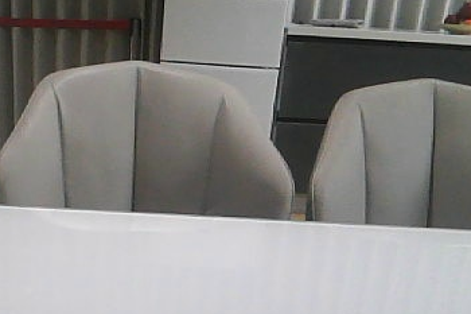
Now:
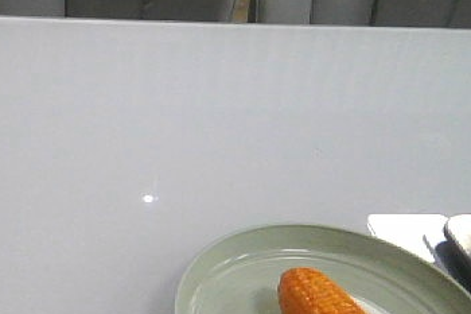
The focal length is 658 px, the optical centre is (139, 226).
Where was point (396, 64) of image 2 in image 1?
[459, 258]
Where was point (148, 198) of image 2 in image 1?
out of view
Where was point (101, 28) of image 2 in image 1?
[167, 220]
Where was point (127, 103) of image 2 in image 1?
[193, 279]
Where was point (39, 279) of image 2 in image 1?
out of view
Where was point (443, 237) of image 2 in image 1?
out of view
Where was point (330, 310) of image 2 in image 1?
out of view
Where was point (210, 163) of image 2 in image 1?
out of view
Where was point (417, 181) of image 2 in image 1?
out of view
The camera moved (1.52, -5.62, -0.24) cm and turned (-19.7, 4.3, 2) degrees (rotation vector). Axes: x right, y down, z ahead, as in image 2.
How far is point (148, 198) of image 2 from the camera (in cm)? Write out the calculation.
In image 1: out of view, so can't triangulate
Depth ≈ 53.8 cm
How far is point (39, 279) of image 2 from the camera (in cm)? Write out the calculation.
In image 1: out of view, so can't triangulate
Depth ≈ 45.4 cm
